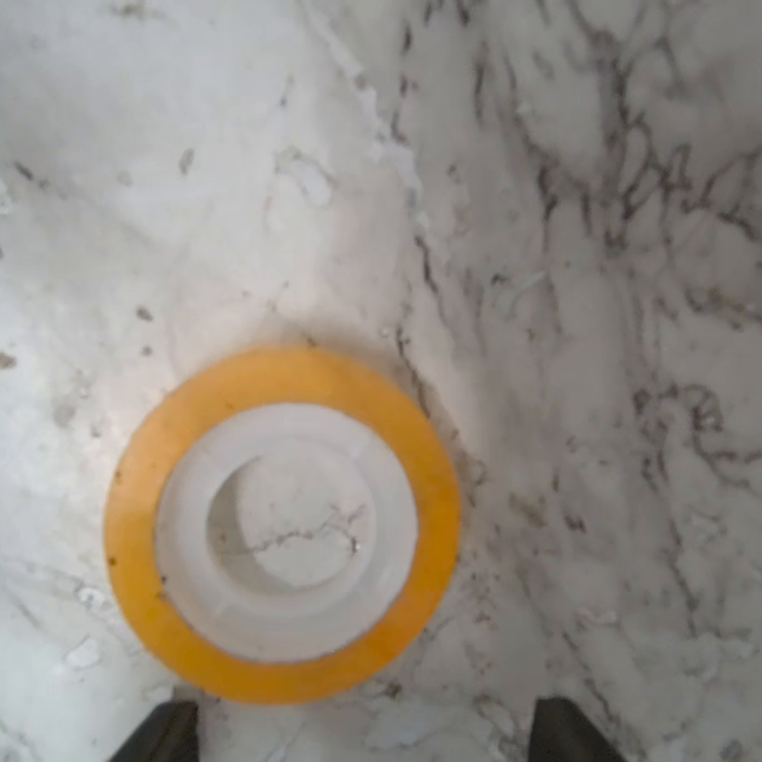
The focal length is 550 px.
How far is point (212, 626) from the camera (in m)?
0.091
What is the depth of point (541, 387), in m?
0.093
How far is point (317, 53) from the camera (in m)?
0.081
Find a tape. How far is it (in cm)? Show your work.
Pixel: (272, 376)
Edges: (165, 662), (398, 390)
Size in pixels = √((398 − 165)² + (662 − 390)²) = 358 px
Physical size ≈ 5.7 cm
Depth = focal length × physical size ÷ size in pixels = 550 × 5.7 ÷ 358 = 8.8 cm
